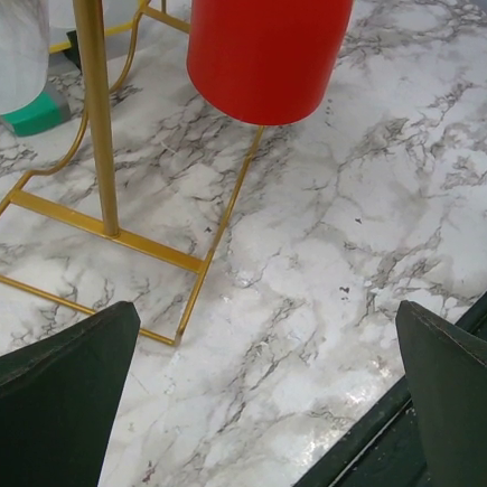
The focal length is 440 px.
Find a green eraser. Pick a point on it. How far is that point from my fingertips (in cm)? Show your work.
Where the fingertips would meet: pixel (267, 312), depth ≈ 14.9 cm
Green eraser: pixel (48, 111), depth ≈ 38.2 cm
Ahead = object depth - fingertip depth = 38.2 - 14.9 = 23.3 cm
Right of the fingertips ≈ -20.3 cm
Down from the fingertips ≈ -14.6 cm
Total distance = √(ahead² + right² + down²) = √(23.3² + (-20.3)² + (-14.6)²) = 34.2 cm
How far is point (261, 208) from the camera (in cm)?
42.4
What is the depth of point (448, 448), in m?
0.10
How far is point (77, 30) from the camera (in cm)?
17.0
